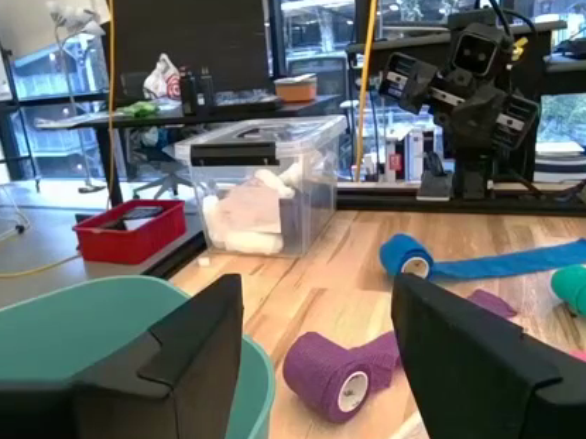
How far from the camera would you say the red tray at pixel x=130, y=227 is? 9.3 ft
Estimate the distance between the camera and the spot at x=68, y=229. 11.4 ft
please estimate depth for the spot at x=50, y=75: 15.1 ft
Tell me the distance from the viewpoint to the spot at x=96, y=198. 13.9 ft
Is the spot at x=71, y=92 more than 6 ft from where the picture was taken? Yes
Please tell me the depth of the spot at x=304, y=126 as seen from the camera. 2.4 ft
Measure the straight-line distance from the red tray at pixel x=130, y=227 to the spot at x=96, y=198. 5.5 ft
